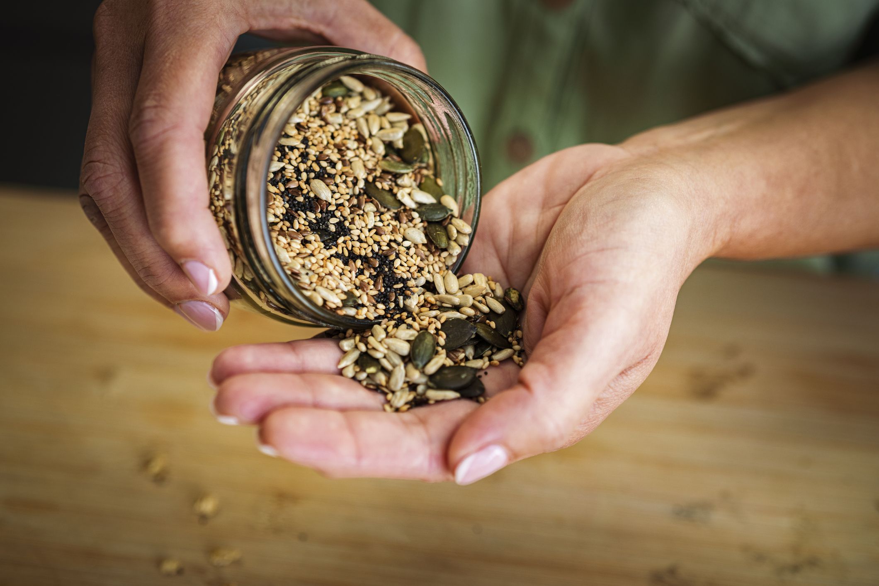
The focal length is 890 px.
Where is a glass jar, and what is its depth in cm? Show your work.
Pixel: (258, 136)
Opposite edges: (224, 233), (416, 70)
Apparent size = sqrt((416 - 224)^2 + (233 - 70)^2) = 252 px
Real size ≈ 7.8 cm
Distance from the camera = focal length * real size / apparent size = 890 * 7.8 / 252 = 27.5 cm
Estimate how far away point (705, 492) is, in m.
0.354
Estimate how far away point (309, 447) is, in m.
0.233
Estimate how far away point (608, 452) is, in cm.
36.5
